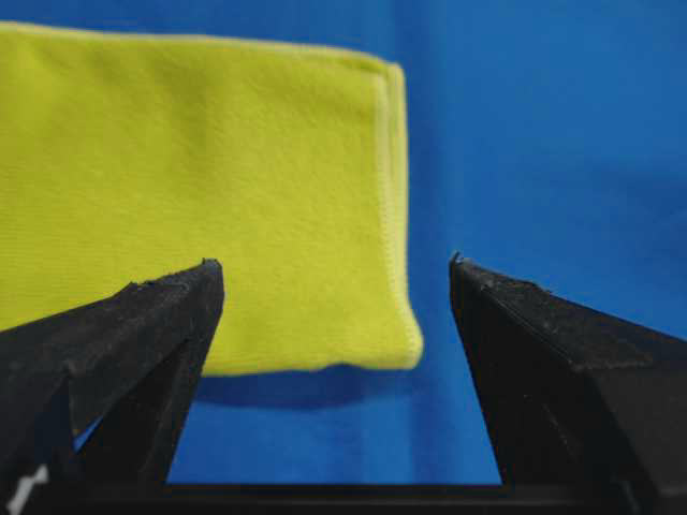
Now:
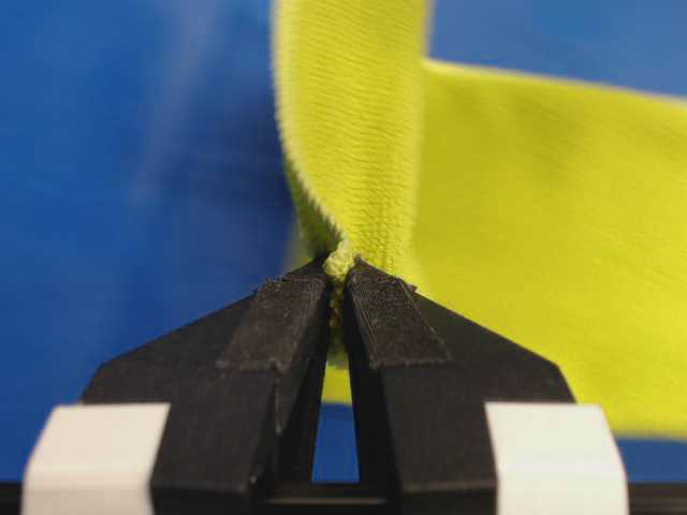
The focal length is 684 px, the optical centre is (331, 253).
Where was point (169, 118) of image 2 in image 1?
out of view
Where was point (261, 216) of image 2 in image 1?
out of view
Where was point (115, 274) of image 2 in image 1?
out of view
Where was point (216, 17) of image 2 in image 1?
out of view
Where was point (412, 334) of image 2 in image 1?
on the gripper
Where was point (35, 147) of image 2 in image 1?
out of view
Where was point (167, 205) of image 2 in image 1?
out of view
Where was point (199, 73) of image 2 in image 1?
out of view
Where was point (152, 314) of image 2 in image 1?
out of view
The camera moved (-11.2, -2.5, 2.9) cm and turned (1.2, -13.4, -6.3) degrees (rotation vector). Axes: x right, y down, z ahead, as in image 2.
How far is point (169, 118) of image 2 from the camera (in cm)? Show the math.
Match in image 1: out of view, so can't triangulate
Estimated depth ~ 27.5 cm
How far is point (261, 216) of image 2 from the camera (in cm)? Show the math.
Match in image 1: out of view, so can't triangulate
Estimated depth ~ 25.8 cm
